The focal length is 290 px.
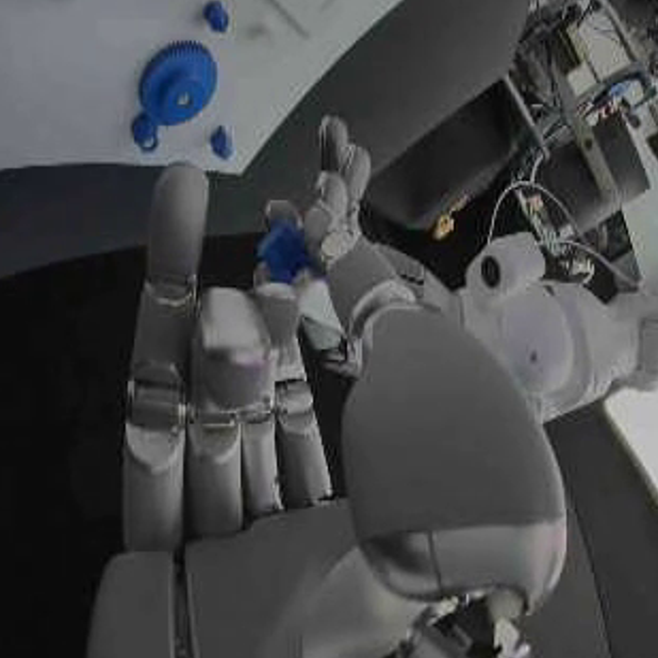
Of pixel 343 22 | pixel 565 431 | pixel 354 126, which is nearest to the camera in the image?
pixel 343 22

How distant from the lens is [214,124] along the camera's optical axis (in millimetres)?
238

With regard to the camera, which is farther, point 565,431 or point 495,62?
point 565,431

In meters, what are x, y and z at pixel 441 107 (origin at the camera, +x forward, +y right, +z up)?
(0.504, 0.233, 0.371)

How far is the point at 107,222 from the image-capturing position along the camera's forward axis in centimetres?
24.5

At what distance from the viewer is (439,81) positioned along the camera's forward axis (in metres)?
0.41

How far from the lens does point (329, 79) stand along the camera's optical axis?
0.28 metres

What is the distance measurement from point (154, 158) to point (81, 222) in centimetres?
9.4

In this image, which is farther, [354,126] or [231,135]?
[354,126]

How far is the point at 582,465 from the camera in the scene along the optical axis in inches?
55.66

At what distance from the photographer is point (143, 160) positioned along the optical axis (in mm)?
213

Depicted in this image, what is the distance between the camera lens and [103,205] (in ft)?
0.73

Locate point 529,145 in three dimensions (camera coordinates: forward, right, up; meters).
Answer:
(0.955, 0.850, 0.633)

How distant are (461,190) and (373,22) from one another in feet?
3.77

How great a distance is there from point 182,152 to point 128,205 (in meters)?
0.08

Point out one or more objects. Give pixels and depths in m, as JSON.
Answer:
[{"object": "blue gear", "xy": [177, 84], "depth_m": 0.157}]

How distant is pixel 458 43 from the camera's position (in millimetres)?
321

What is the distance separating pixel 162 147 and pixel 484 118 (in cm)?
131.4
